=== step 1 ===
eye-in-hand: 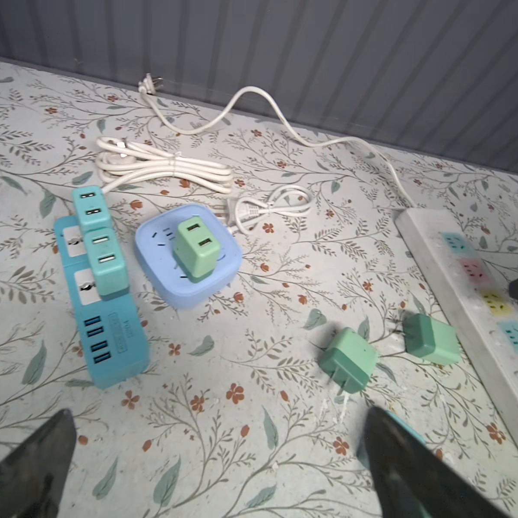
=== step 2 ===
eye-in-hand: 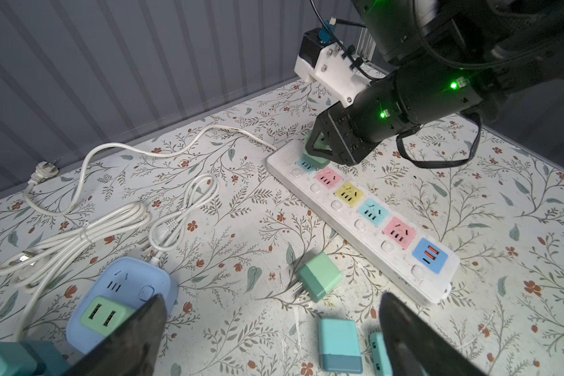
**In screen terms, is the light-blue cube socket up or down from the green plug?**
down

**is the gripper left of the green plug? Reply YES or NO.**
YES

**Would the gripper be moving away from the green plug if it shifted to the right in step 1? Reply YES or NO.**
YES

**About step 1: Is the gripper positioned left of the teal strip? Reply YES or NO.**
NO

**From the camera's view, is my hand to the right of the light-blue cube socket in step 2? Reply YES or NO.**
NO

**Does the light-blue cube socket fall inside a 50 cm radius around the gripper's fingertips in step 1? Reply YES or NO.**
YES

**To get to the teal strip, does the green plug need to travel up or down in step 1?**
down

